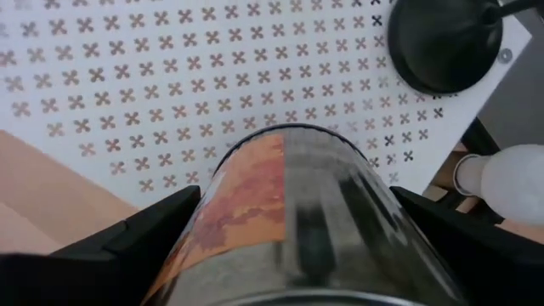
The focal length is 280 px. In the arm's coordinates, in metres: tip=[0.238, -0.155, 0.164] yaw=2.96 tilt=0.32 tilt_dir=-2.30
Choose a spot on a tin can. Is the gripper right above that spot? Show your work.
Tin can: at (303, 237)
Spot straight below the gripper: (297, 198)
Gap right in the picture ≈ -0.013 m, ignoring height (the point only appears right of the landing spot because of the viewpoint)
Gap up in the picture ≈ 0.007 m, ignoring height (the point only appears below the landing spot because of the viewpoint)
Picture right, in the arm's axes = (cos(yaw), sin(yaw)) = (cos(2.96), sin(2.96)) = (-0.984, 0.181)
Picture up, in the arm's axes = (-sin(yaw), cos(yaw)) = (-0.181, -0.984)
Move = gap right * picture right + gap up * picture up = -0.013 * (-0.984, 0.181) + 0.007 * (-0.181, -0.984) = (0.012, -0.009) m
Goal = tip + move = (0.238, -0.155) + (0.012, -0.009) = (0.250, -0.164) m
Length of the move = sqrt(0.012^2 + (-0.009)^2) = 0.015 m
Lined up (within 0.02 m)? 0.015 < 0.02, so yes
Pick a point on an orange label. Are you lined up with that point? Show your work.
Orange label: at (239, 220)
Spot straight below the gripper: (297, 198)
Gap right in the picture ≈ -0.026 m
Gap up in the picture ≈ 0.007 m, ignoring height (the point only appears below the landing spot because of the viewpoint)
Picture right, in the arm's axes = (cos(yaw), sin(yaw)) = (cos(2.96), sin(2.96)) = (-0.984, 0.181)
Picture up, in the arm's axes = (-sin(yaw), cos(yaw)) = (-0.181, -0.984)
Move = gap right * picture right + gap up * picture up = -0.026 * (-0.984, 0.181) + 0.007 * (-0.181, -0.984) = (0.024, -0.012) m
Goal = tip + move = (0.238, -0.155) + (0.024, -0.012) = (0.262, -0.167) m
Length of the move = sqrt(0.024^2 + (-0.012)^2) = 0.027 m
Lined up (within 0.02 m)? 0.027 >= 0.02, so no
